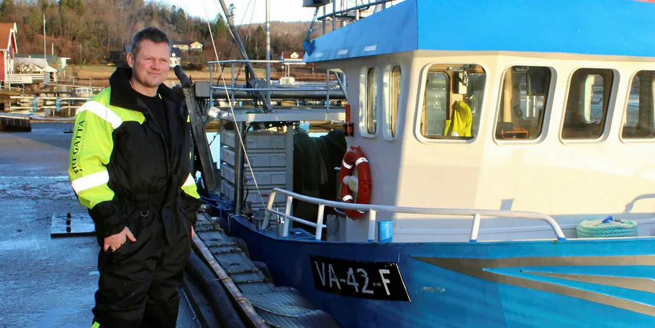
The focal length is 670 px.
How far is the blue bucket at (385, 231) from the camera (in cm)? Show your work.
Edge pixels: (385, 220), (385, 242)
True size ≈ 16.6 cm
Apparent size = 242 - 220 = 22 px
Depth = focal length · true size / apparent size = 670 · 16.6 / 22 = 505.5 cm
